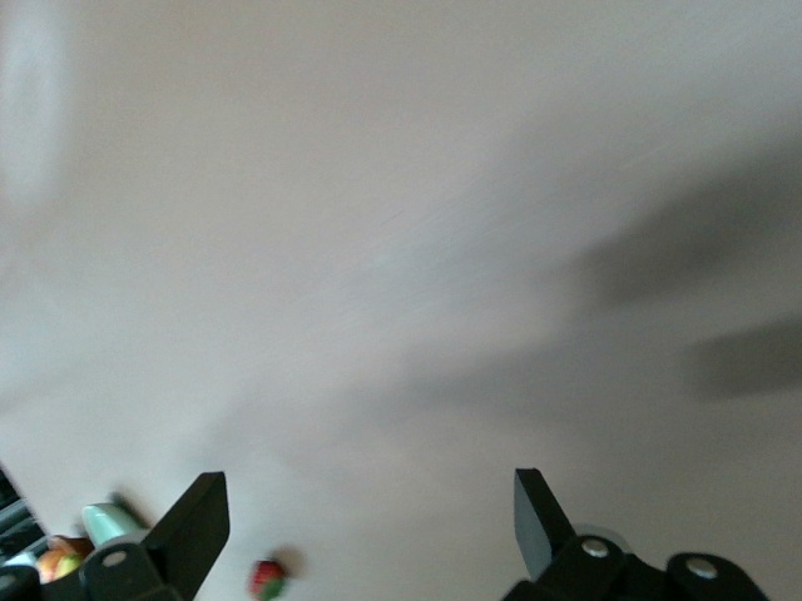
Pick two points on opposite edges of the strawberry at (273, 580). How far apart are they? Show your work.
Physical size ≈ 3.1 cm
Opposite edges: (251, 580), (287, 580)
Size in the image = 287 - 251 = 36 px
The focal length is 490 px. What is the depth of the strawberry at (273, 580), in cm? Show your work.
Depth = focal length · physical size / size in the image = 490 · 3.1 / 36 = 42.2 cm
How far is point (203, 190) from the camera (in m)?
0.28
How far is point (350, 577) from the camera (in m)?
0.36
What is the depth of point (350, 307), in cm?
24.8
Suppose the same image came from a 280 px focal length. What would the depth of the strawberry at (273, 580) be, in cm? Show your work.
Depth = focal length · physical size / size in the image = 280 · 3.1 / 36 = 24.1 cm
